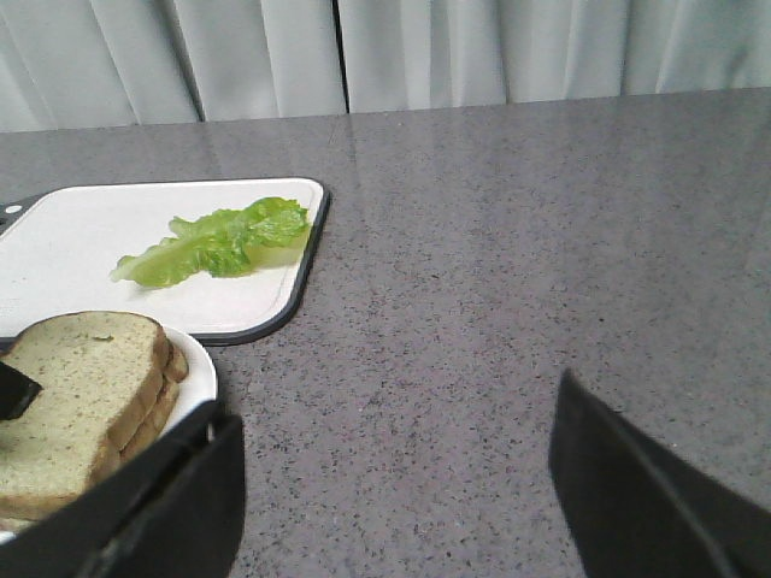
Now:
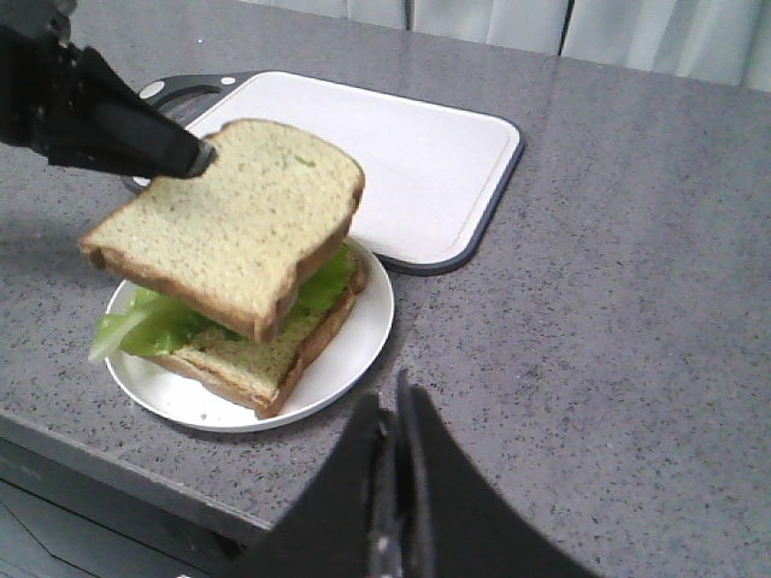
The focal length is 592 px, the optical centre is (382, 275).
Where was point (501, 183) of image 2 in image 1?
[313, 234]
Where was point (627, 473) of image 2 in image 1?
[479, 467]
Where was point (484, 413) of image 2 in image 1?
[333, 457]
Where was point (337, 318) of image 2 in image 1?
[159, 411]
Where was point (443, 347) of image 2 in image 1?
[281, 405]
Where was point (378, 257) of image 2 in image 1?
[197, 337]
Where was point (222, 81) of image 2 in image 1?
[7, 211]
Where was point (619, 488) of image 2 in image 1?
[474, 484]
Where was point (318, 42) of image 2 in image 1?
[110, 151]
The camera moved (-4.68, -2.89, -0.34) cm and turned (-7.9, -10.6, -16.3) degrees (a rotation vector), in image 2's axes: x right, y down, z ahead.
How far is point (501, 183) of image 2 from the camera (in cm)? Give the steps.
Match in image 1: (313, 234)
Lens distortion: small
Without the rotation = (313, 234) rotated by (7.9, 10.6, 16.3) degrees = (448, 149)
Disparity in x = 448 − 501 = -53 px
Pixels from centre = 448 − 382 = 66 px
Depth = (focal length × move right − pixels from centre × move ahead) / disparity = (592 × (-4.68) − 66 × (-0.34)) / (-53) = (-2770.56 − (-22.44)) / (-53) = -2748.12 / (-53) = 51.9 cm
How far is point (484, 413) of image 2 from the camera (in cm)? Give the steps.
Match in image 1: (333, 457)
Lens distortion: small
Without the rotation = (333, 457) rotated by (7.9, 10.6, 16.3) degrees = (405, 366)
Disparity in x = 405 − 484 = -79 px
Pixels from centre = 405 − 382 = 23 px
Depth = (focal length × move right − pixels from centre × move ahead) / disparity = (592 × (-4.68) − 23 × (-0.34)) / (-79) = (-2770.56 − (-7.82)) / (-79) = -2762.74 / (-79) = 35.0 cm
